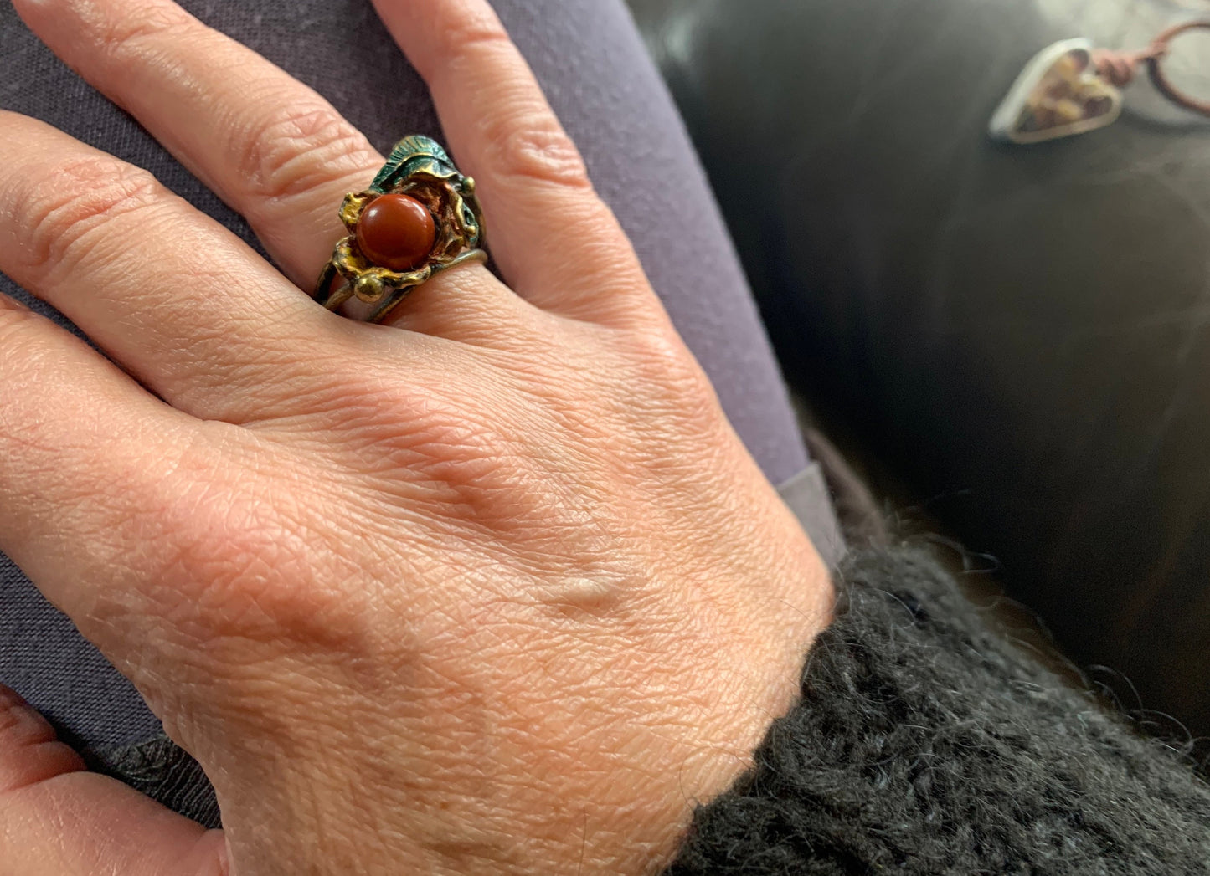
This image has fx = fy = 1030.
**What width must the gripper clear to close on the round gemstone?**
1 cm

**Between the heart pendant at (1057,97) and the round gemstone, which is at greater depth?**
the heart pendant

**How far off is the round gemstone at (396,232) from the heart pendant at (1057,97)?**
14 cm

